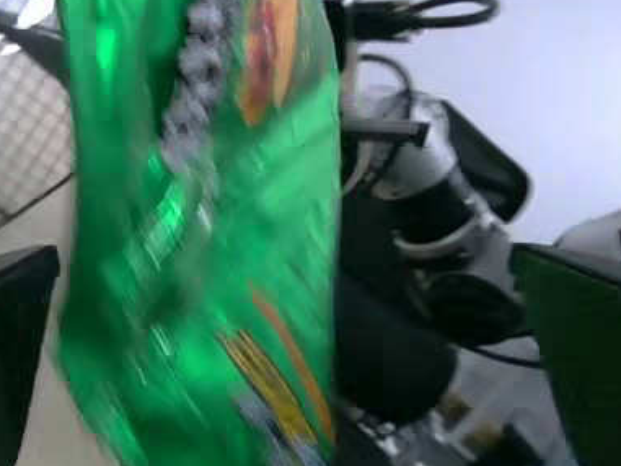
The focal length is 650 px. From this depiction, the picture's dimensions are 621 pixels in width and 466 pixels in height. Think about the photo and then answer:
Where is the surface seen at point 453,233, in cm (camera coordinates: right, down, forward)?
(9.3, 0.0, 43.8)

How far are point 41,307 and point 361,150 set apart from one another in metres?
0.294

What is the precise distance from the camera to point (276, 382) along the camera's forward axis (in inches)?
5.20

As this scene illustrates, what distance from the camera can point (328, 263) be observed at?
17.2 centimetres

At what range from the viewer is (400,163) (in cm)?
40.6

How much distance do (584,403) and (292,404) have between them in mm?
62

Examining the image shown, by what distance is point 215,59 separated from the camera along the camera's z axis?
11.8 cm

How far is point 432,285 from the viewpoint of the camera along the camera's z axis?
479 millimetres

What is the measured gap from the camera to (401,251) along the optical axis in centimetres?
45.9

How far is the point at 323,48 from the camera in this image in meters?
0.188

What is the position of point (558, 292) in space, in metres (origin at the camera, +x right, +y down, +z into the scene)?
(0.035, 0.008, 0.098)

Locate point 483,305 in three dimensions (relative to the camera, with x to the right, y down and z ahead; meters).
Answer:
(0.118, 0.050, 0.467)

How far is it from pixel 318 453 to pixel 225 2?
96 mm

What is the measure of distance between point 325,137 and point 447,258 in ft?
0.922

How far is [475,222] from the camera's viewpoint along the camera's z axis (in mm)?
444

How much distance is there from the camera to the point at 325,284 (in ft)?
0.551
